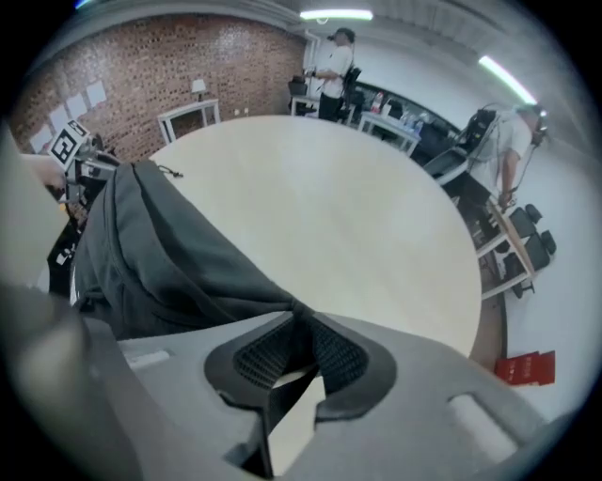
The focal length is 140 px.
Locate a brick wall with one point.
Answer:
[141,67]

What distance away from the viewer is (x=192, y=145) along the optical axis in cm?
33.0

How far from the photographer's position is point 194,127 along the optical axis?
5.636ft

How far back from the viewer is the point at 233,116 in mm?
2147
